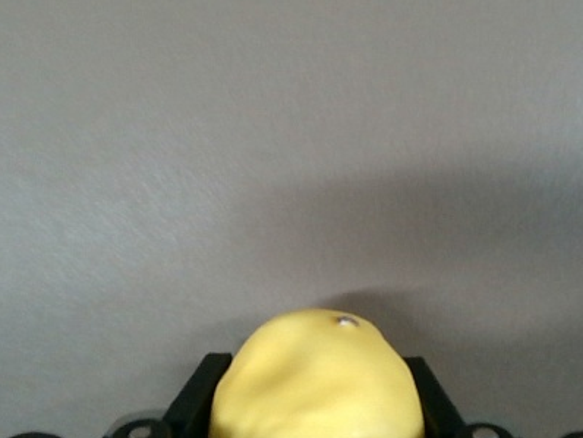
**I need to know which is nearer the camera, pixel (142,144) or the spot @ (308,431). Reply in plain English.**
The spot @ (308,431), by the look of it.

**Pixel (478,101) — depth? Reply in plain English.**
The depth is 0.169 m.

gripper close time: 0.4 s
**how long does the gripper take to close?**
0.4 s

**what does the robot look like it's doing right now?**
It seems to be gripping or about to grip a rounded object between its fingers.

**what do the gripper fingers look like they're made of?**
They look like black plastic, though it could be another dark material.

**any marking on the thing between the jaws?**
Yes, there's a small dark and whitish spot near its top.

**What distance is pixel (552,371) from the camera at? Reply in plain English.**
Close to 0.165 m.

